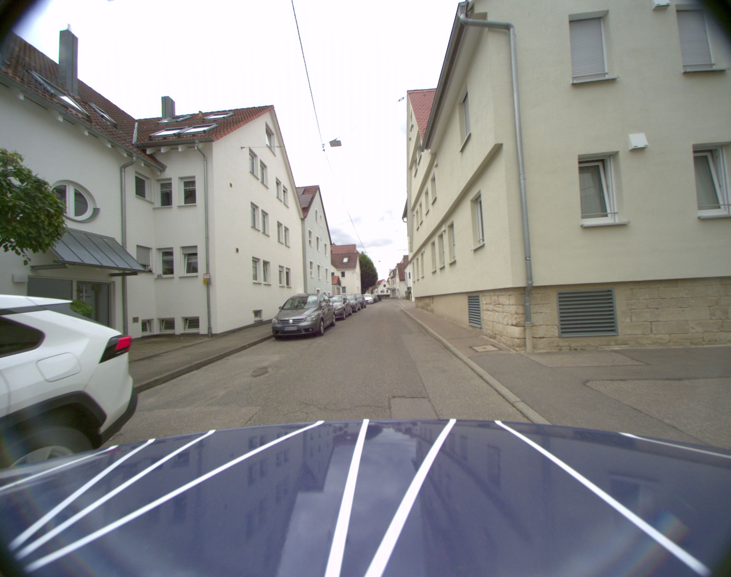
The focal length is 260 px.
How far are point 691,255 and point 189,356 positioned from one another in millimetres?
11688

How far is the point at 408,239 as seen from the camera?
20844 mm

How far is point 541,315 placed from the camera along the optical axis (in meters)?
5.18

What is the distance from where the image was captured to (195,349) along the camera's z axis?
27.2 ft

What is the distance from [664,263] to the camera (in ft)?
16.1

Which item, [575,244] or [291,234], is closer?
[575,244]

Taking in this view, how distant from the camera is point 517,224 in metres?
5.13

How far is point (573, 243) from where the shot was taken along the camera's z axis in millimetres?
5058

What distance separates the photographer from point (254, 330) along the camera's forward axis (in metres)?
11.6

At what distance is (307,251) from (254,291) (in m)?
9.28

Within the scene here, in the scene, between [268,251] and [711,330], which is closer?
[711,330]

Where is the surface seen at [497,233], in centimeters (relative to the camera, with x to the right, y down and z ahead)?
(290, -128, 567)

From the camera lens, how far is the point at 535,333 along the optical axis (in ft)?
16.9

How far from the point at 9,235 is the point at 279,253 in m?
11.5

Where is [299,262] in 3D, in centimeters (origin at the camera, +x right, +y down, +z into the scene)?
(-507, -216, 1932)

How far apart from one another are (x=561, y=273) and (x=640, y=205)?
6.38 feet

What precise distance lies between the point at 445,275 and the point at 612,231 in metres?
5.73

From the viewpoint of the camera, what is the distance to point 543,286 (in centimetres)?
507

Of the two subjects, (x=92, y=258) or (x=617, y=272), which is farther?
(x=92, y=258)

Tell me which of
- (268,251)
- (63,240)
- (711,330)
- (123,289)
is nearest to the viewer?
(711,330)

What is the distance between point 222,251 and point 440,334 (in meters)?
8.99

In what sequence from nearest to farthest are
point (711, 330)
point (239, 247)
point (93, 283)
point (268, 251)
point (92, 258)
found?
point (711, 330) → point (92, 258) → point (93, 283) → point (239, 247) → point (268, 251)

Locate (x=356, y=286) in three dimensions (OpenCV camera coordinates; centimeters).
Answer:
(-176, -86, 4207)
